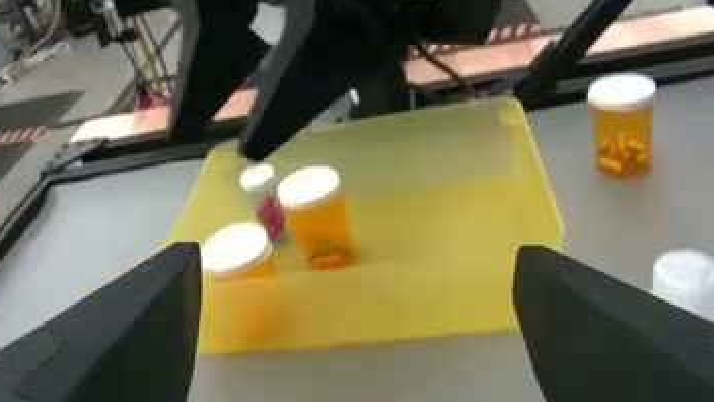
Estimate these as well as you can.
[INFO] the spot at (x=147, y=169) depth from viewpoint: 67.0 centimeters
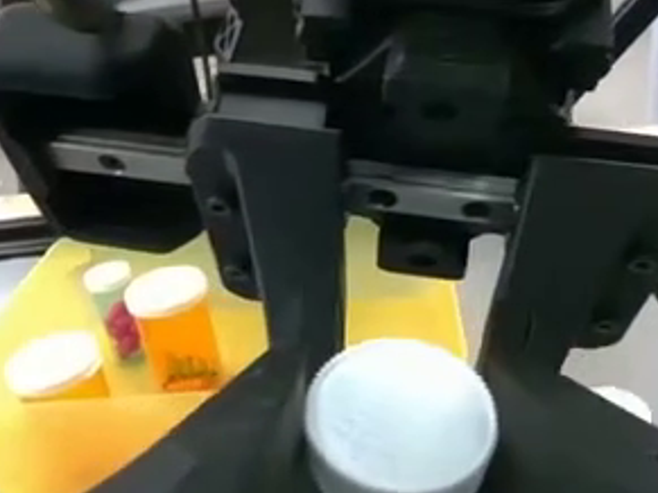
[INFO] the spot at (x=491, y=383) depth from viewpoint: 10.1 centimeters
